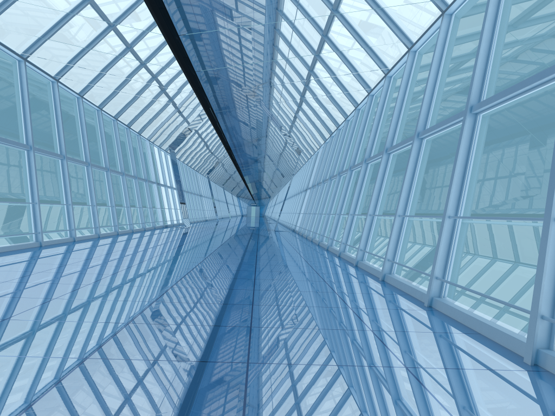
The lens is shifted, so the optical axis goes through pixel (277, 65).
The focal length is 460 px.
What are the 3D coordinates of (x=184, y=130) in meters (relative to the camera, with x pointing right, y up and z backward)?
(-3.62, -2.52, -17.76)

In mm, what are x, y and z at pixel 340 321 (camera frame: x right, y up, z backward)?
(564, -2313, -4137)

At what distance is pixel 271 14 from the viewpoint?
23.3 ft

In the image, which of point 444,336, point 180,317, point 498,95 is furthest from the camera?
point 498,95

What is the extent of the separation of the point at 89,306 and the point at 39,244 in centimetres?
736

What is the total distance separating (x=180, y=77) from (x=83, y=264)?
154 inches

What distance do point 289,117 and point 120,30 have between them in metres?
8.83

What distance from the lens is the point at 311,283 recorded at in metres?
6.34

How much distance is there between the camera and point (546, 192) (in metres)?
35.0

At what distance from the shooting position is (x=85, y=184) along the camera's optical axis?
2980cm

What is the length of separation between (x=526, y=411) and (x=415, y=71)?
31540 mm

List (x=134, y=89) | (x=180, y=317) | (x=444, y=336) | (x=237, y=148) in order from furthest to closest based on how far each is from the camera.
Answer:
(x=237, y=148)
(x=134, y=89)
(x=180, y=317)
(x=444, y=336)

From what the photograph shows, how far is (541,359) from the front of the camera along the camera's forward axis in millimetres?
3056

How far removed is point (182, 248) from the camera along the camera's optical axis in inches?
448

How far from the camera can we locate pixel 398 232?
7120 mm

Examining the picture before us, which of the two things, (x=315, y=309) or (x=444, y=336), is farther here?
(x=315, y=309)

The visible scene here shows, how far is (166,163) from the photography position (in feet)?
83.1

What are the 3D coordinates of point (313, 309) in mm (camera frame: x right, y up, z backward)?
(362, -2458, -4611)

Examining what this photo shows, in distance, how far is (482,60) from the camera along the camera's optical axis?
590 centimetres

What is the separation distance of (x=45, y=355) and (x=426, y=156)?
2656cm

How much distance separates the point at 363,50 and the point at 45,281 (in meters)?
6.86

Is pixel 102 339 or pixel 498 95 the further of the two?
pixel 498 95

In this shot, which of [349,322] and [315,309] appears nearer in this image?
[349,322]
